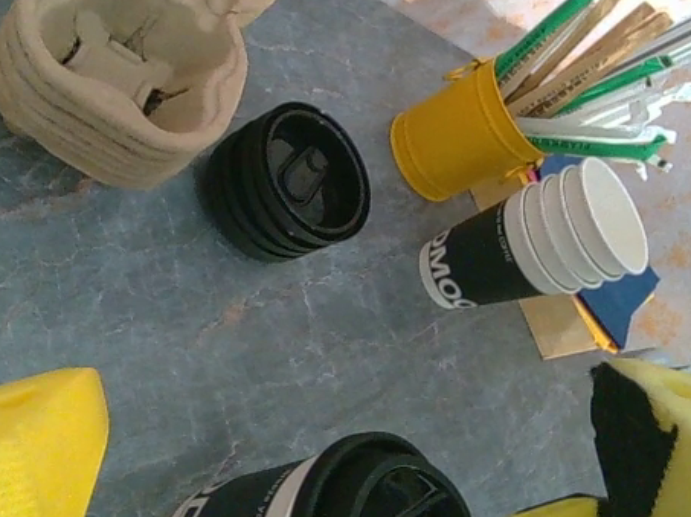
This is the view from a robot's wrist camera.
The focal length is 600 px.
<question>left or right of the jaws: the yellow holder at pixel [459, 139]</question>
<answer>right</answer>
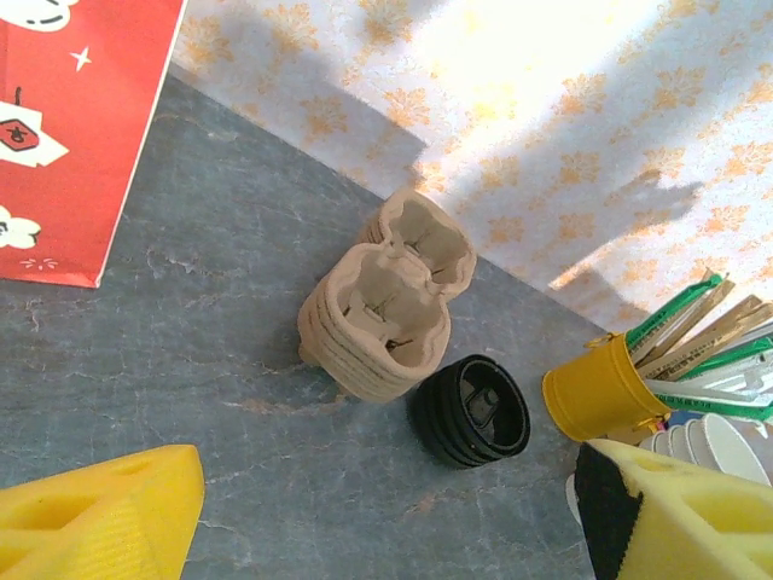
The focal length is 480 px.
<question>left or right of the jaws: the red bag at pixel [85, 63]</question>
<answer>left</answer>
